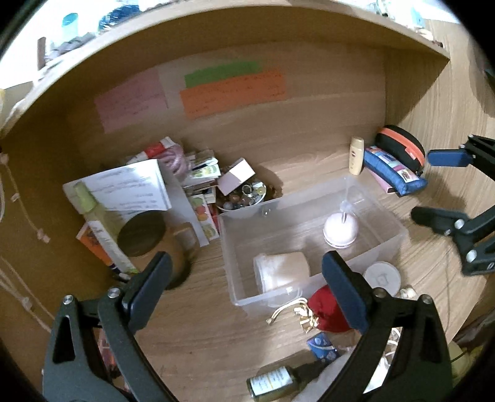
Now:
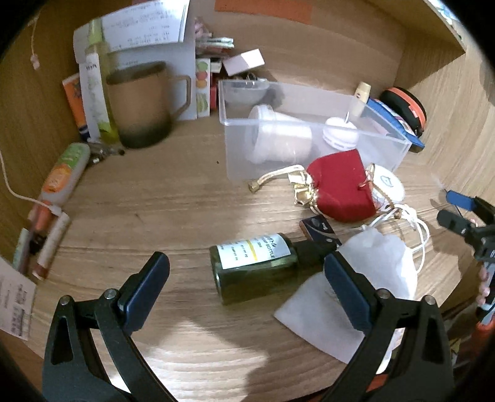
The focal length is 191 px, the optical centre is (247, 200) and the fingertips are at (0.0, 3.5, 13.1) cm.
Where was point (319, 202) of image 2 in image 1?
[319, 327]
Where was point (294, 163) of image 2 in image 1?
[298, 294]
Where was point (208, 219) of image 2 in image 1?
[241, 352]
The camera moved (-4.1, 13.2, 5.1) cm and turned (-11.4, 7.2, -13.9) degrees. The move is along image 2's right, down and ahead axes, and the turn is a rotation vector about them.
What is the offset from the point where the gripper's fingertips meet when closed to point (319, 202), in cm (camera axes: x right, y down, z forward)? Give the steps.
Same point in image 1: (319, 327)
Lens distortion: too large to triangulate
Estimated depth ≈ 17.6 cm
Right of the camera ≈ 7.0 cm
Down from the camera ≈ 0.2 cm
Offset = (right, down, depth) - fingertips = (7.0, 0.2, 17.6) - (0.0, 3.5, 13.1) = (7.0, -3.3, 4.5) cm
Would closing now pinch that exact spot? no
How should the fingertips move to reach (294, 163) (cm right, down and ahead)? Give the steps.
Same point in image 1: (298, 294)
Lens distortion: too large to triangulate
Estimated depth ≈ 20.3 cm
Right of the camera ≈ 5.2 cm
Down from the camera ≈ -4.1 cm
Offset = (right, down, depth) - fingertips = (5.2, -4.1, 20.3) - (0.0, 3.5, 13.1) = (5.2, -7.6, 7.2) cm
Would closing now pinch that exact spot? no
